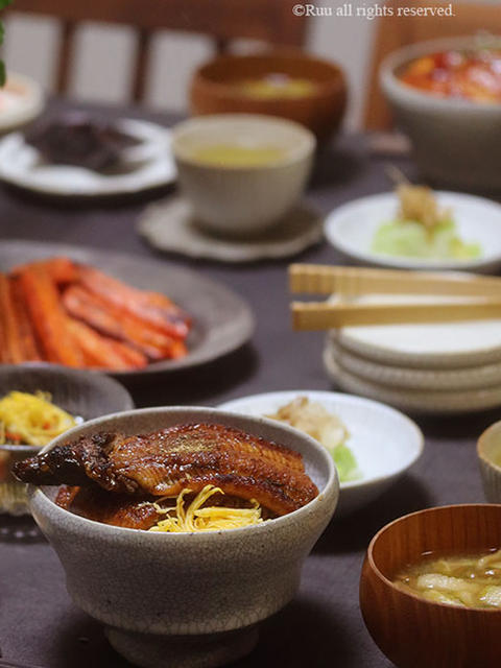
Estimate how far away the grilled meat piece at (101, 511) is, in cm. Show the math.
Opposite edges: (55, 497), (160, 518)
True size ≈ 5.5 cm
Size in pixels = sqrt((160 - 55)^2 + (518 - 497)^2) = 107 px
Focal length ≈ 2160 px
Depth = focal length * true size / size in pixels = 2160 * 5.5 / 107 = 111.0 cm
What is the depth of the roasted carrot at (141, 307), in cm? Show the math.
Opposite edges: (80, 269), (189, 329)
True size ≈ 8.7 cm
Size in pixels = sqrt((189 - 80)^2 + (329 - 269)^2) = 124 px
Depth = focal length * true size / size in pixels = 2160 * 8.7 / 124 = 151.5 cm
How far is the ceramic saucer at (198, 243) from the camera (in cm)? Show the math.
Opposite edges: (137, 228), (323, 234)
True size ≈ 14.7 cm
Size in pixels = sqrt((323 - 137)^2 + (234 - 228)^2) = 186 px
Depth = focal length * true size / size in pixels = 2160 * 14.7 / 186 = 170.7 cm
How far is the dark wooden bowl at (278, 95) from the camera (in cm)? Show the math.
Opposite edges: (192, 74), (346, 111)
True size ≈ 13.6 cm
Size in pixels = sqrt((346 - 192)^2 + (111 - 74)^2) = 158 px
Depth = focal length * true size / size in pixels = 2160 * 13.6 / 158 = 185.9 cm
